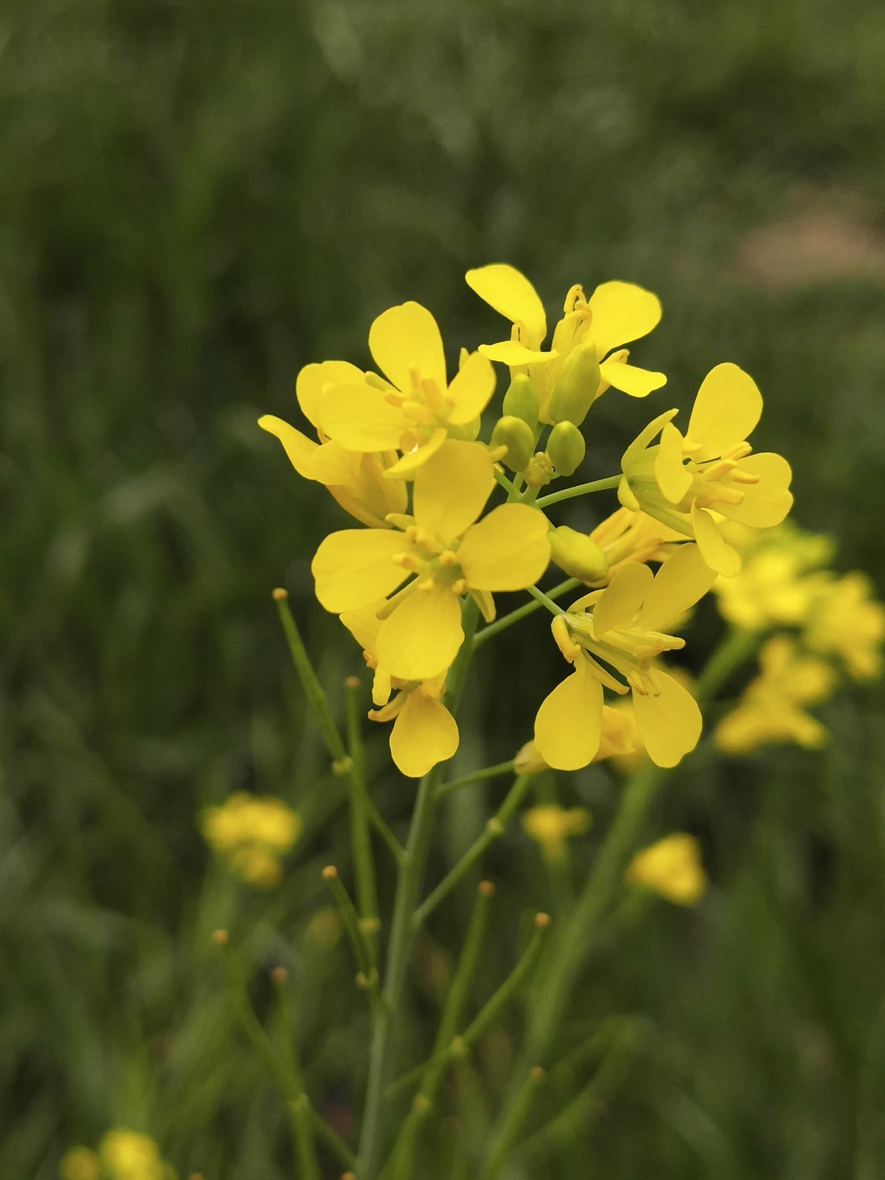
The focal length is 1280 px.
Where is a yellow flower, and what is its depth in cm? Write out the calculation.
Pixel: (434, 562)
Opposite edges: (338, 614), (527, 505)
Apparent size = √((527 - 338)² + (614 - 505)²) = 218 px
True size ≈ 1.5 cm
Distance = focal length · true size / apparent size = 1280 · 1.5 / 218 = 8.8 cm
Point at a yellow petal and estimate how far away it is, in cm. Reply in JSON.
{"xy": [570, 721], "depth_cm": 9.1}
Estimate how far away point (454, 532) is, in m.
0.088
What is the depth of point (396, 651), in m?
0.087
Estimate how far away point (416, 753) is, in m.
0.091
